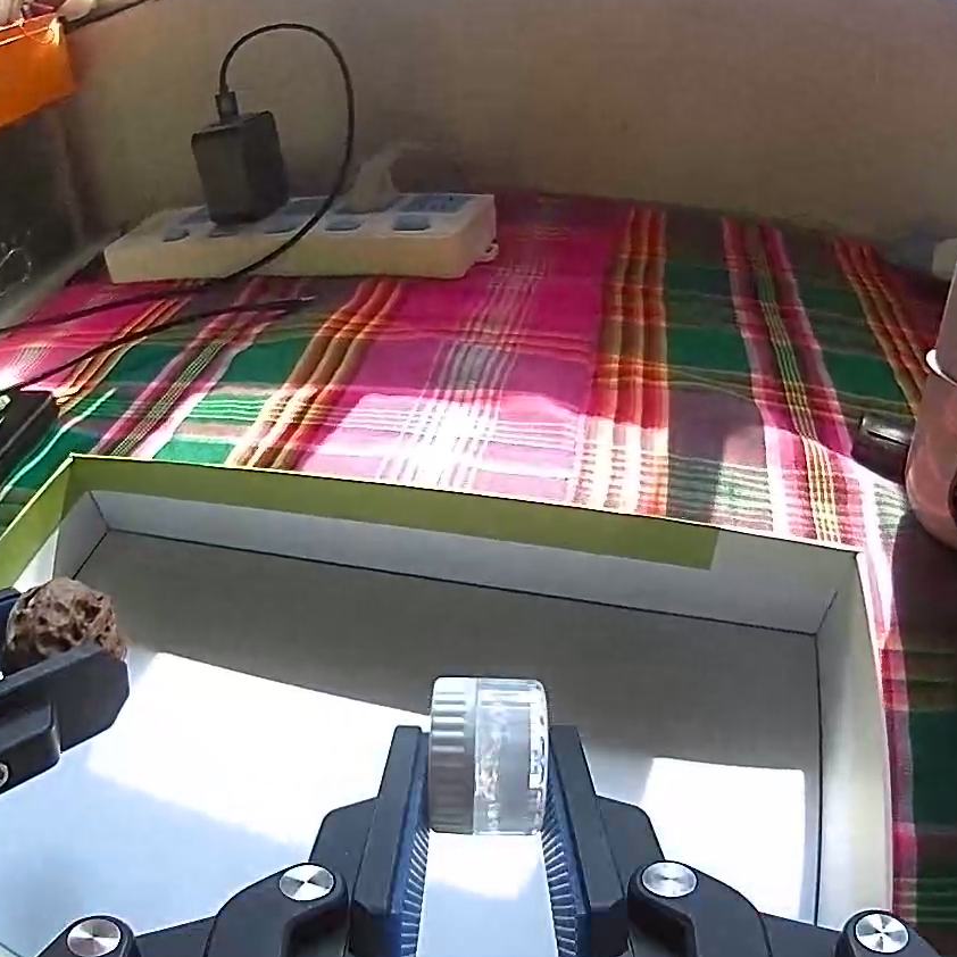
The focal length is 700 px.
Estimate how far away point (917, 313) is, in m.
0.315
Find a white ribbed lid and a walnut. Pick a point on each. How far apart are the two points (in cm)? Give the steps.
White ribbed lid: pixel (489, 759), depth ~ 10.3 cm
Walnut: pixel (63, 623), depth ~ 12.6 cm
Difference in the image plane ~ 8.9 cm
Depth difference = 12.6 - 10.3 = 2.3 cm
Total distance = sqrt(difference in the image plane**2 + depth difference**2) = sqrt(8.9**2 + 2.3**2) = 9.2 cm
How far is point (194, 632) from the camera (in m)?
0.196
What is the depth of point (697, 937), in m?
0.068
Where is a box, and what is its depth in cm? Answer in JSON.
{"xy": [460, 572], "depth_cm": 19.9}
